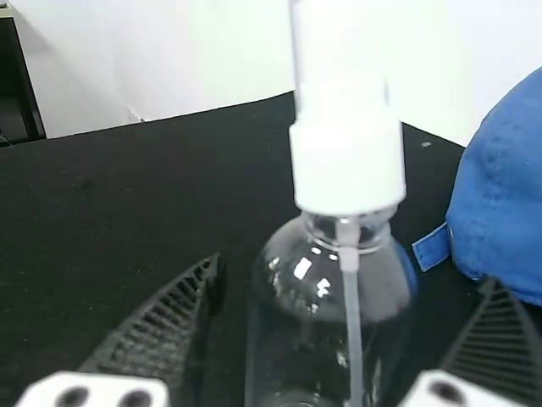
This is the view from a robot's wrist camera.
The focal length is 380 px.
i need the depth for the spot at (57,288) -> 20.8 cm
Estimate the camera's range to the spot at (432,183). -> 32.1 cm
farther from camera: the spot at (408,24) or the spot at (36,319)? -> The spot at (408,24)
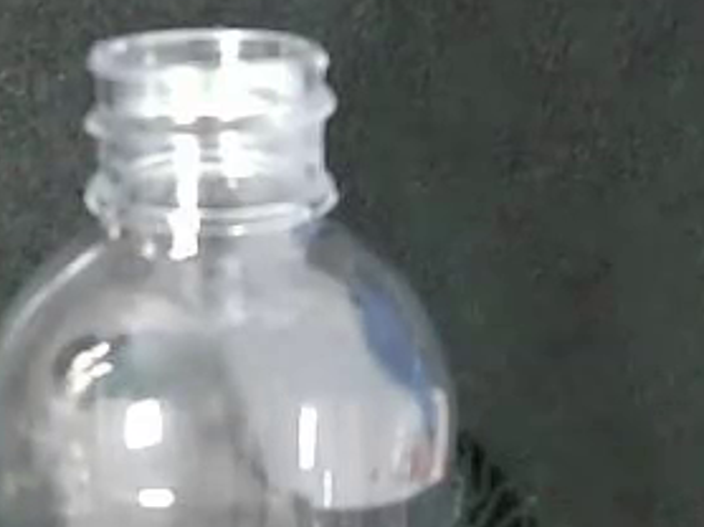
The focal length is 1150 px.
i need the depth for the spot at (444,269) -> 19.0 cm
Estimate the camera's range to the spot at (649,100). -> 19.3 cm
